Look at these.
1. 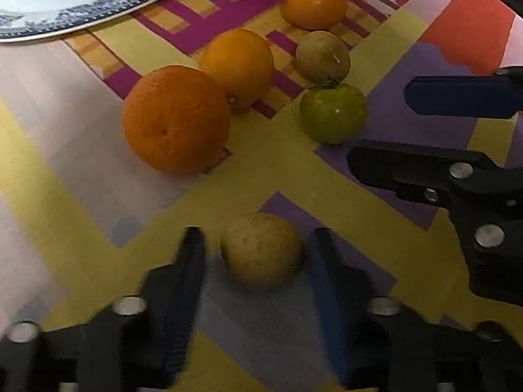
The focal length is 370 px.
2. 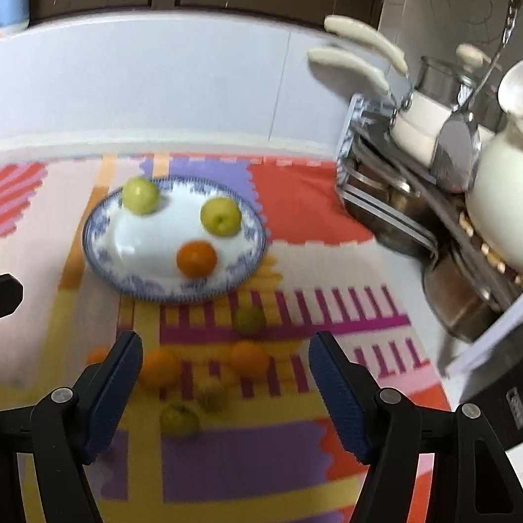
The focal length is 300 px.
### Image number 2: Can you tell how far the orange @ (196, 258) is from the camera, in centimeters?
roughly 30.3 centimetres

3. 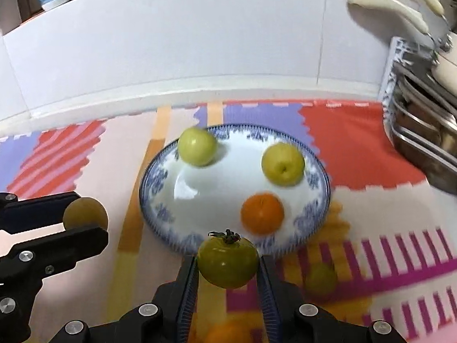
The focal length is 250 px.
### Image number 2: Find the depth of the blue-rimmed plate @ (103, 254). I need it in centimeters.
roughly 31.8 centimetres

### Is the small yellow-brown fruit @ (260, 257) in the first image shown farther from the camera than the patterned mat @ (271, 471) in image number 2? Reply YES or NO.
NO

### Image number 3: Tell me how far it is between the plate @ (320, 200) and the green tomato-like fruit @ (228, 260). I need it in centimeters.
roughly 18.2 centimetres

